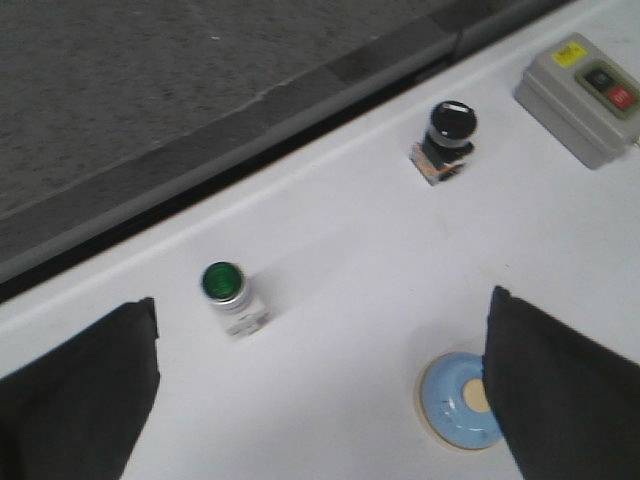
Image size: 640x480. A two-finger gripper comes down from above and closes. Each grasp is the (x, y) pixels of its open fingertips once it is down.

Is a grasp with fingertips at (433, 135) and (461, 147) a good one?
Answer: No

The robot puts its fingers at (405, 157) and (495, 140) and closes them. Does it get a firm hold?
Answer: Yes

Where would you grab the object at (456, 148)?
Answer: [[410, 126], [485, 157]]

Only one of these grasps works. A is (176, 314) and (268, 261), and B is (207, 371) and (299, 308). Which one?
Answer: A

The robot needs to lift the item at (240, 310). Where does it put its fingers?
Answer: [[194, 315], [267, 284]]

